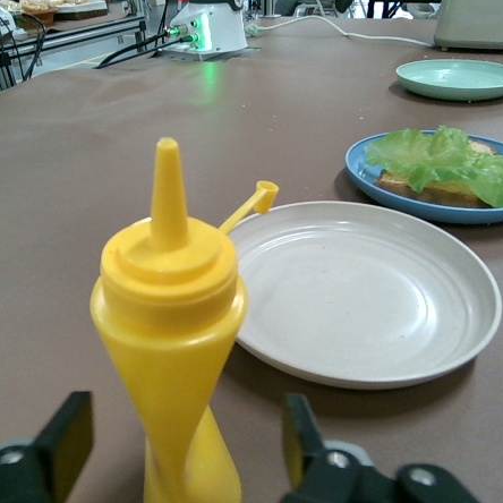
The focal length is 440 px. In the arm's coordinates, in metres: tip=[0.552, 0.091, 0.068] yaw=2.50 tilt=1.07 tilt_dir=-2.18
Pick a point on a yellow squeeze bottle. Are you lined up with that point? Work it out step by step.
Yellow squeeze bottle: at (172, 318)
Where the gripper would land if it went straight down: (190, 411)
Offset right in the image ~ 0.003 m
Offset up in the image ~ -0.017 m (measured in the arm's xy plane; from this camera angle, the point appears above the landing spot)
Image right, in the arm's axes = (cos(yaw), sin(yaw)) = (cos(2.50), sin(2.50)) = (-0.801, 0.598)
Image up, in the arm's axes = (-sin(yaw), cos(yaw)) = (-0.598, -0.801)
Move = offset right * image right + offset up * image up = 0.003 * (-0.801, 0.598) + (-0.017) * (-0.598, -0.801) = (0.008, 0.015) m
New position = tip + move = (0.552, 0.091) + (0.008, 0.015) = (0.560, 0.106) m
Distance to move = sqrt(0.008**2 + 0.015**2) = 0.017 m
Lined up (within 0.02 m)? 0.017 < 0.02, so yes
